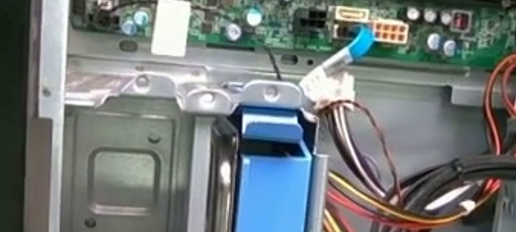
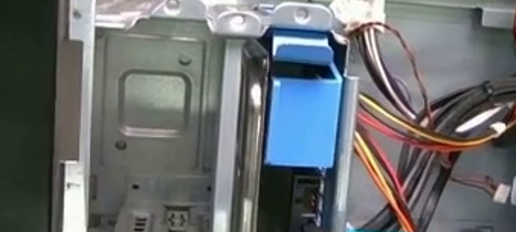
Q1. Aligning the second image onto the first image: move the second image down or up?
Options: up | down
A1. down

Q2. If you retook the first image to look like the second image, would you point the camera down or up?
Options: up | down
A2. down

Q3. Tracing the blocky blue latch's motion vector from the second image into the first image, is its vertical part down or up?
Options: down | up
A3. down

